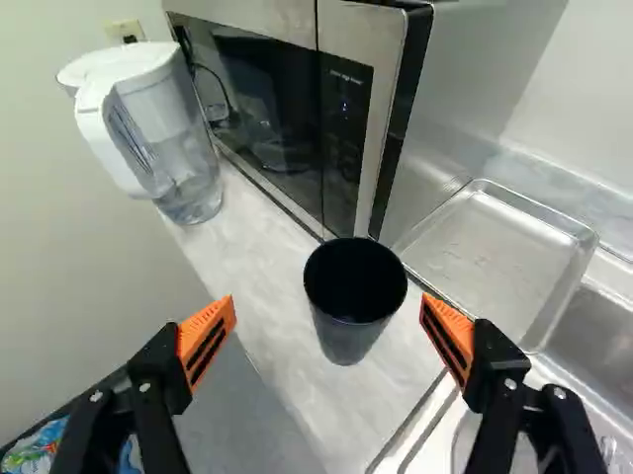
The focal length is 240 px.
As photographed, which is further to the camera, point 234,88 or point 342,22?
point 234,88

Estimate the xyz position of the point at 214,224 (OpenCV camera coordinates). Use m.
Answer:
(-0.225, -0.045, 0.472)

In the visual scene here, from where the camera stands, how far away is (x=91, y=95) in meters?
0.244

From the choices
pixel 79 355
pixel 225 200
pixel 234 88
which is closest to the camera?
pixel 234 88

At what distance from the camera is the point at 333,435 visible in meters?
0.265

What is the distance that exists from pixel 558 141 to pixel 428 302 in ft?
1.659

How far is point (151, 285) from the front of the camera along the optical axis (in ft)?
2.987

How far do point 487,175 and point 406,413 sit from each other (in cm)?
51.0

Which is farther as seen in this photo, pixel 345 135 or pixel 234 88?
pixel 234 88

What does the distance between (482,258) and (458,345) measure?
349 mm

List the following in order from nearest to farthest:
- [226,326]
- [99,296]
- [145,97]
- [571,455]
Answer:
[571,455] < [226,326] < [145,97] < [99,296]

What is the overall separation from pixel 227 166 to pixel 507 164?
63.7 cm

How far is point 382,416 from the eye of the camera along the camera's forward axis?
27.4 centimetres

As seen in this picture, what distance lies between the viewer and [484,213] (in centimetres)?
48.3

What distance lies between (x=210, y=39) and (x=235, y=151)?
212 mm

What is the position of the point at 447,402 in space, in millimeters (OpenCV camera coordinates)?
(146, 188, 282)

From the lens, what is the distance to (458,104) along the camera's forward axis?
25.0 cm

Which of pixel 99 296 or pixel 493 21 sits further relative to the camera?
pixel 99 296

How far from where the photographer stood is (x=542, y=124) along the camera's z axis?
0.433 m

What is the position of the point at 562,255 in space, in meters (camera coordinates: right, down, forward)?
(0.417, 0.015, 0.408)

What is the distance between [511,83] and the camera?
325mm

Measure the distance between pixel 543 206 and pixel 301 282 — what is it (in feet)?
1.628

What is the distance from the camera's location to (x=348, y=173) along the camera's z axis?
0.851 ft
